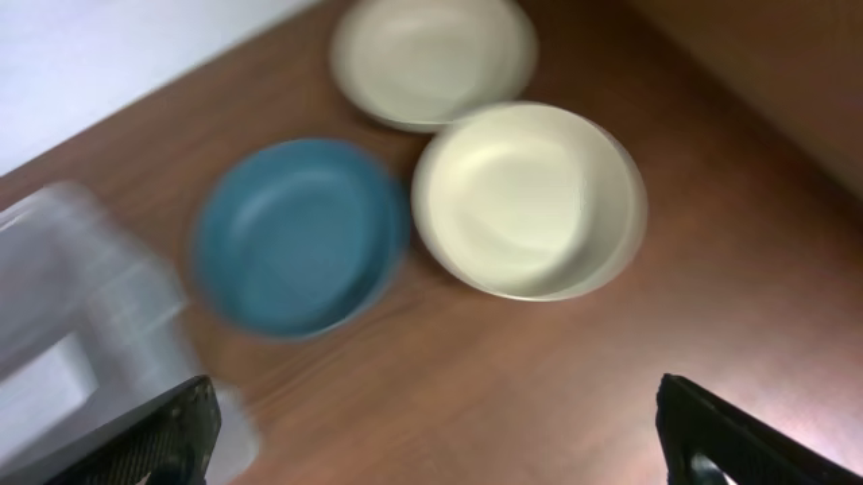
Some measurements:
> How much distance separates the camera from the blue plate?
0.464 meters, roughly.
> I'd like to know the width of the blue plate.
roughly 0.200 meters
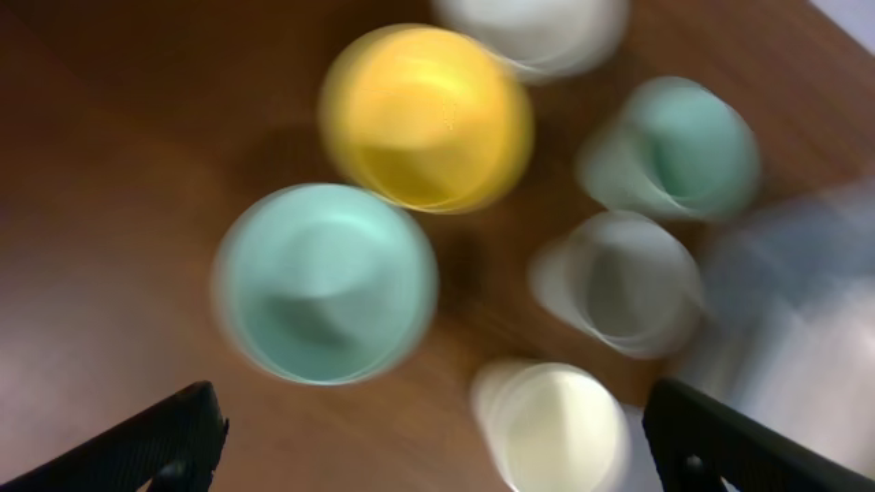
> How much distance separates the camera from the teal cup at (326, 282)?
0.310 meters, roughly.
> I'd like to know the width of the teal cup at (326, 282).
roughly 0.153 meters
